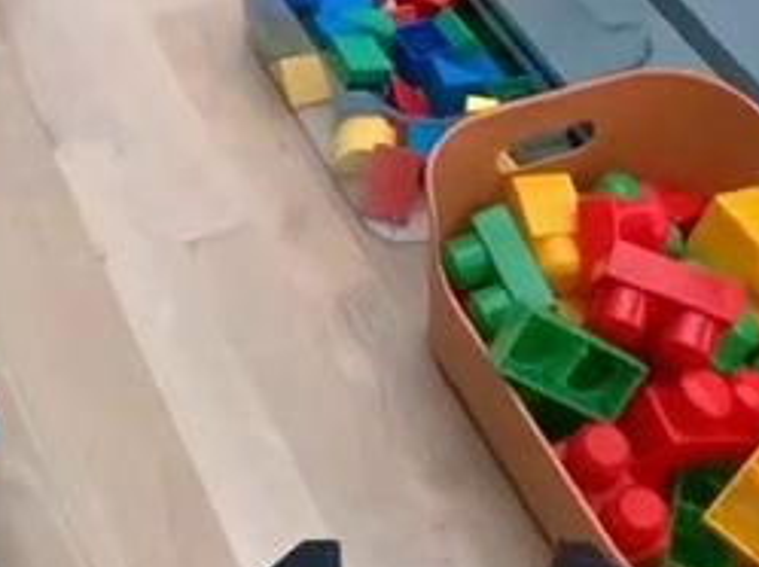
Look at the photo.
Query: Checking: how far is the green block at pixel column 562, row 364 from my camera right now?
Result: Maybe 44.2 cm.
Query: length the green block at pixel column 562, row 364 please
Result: I make the green block at pixel column 562, row 364 about 6.6 cm.
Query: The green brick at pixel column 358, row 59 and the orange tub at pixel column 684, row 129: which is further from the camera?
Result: The green brick is the farther one.
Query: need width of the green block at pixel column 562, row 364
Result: 3.4 cm
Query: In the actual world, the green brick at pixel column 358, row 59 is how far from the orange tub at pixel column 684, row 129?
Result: 20.7 cm or so.
